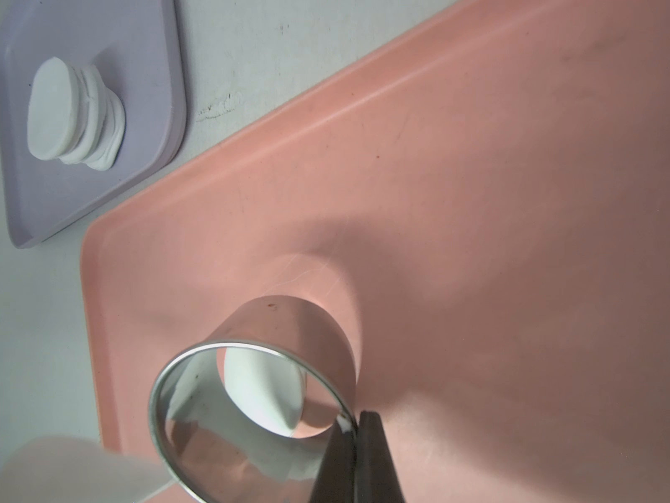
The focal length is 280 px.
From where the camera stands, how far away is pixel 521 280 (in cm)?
9.6

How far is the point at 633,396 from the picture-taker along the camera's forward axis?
83 mm

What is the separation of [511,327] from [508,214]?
0.119ft

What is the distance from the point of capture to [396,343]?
0.114 metres

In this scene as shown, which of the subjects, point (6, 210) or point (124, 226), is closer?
point (124, 226)

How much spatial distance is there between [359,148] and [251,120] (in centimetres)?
6.6

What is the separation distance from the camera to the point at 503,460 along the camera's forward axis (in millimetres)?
98

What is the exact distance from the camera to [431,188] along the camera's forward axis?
10.9 centimetres

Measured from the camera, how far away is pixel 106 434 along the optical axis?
0.210 m

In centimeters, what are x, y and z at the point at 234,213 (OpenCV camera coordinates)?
(-5.6, -2.0, 15.6)

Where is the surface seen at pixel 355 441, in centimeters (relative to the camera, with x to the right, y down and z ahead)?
(0.6, 5.1, 8.0)

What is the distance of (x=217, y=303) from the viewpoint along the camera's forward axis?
0.531ft

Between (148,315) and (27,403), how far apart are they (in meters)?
0.279

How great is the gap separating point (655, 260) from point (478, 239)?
0.045 m

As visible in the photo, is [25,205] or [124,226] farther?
[25,205]

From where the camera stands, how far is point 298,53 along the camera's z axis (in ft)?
0.448

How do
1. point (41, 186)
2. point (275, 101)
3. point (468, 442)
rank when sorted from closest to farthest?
point (468, 442)
point (275, 101)
point (41, 186)
